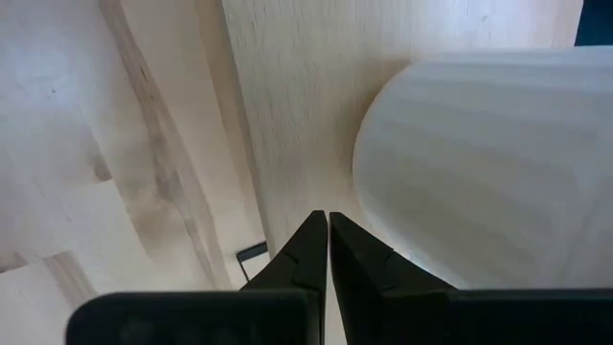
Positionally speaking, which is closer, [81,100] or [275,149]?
[275,149]

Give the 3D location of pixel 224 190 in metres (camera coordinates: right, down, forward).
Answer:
(-0.070, 0.017, 0.273)

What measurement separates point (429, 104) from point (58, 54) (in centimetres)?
22.2

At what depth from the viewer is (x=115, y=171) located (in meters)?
0.23

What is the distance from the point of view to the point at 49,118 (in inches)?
7.97

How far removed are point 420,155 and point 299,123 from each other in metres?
0.04

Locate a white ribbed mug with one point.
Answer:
[479,164]

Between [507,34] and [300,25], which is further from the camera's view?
[507,34]

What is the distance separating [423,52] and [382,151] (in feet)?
0.17

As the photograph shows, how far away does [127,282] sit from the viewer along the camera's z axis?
0.26m

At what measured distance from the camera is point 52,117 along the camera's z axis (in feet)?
0.67

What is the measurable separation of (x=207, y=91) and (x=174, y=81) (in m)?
0.02

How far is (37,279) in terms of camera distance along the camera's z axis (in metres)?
0.23

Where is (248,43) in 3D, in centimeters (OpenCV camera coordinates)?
(-1.8, -4.2, 10.2)

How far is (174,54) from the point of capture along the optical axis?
0.732ft

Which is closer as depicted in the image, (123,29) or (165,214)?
(123,29)

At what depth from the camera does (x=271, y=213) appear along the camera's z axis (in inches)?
5.01

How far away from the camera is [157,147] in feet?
0.78
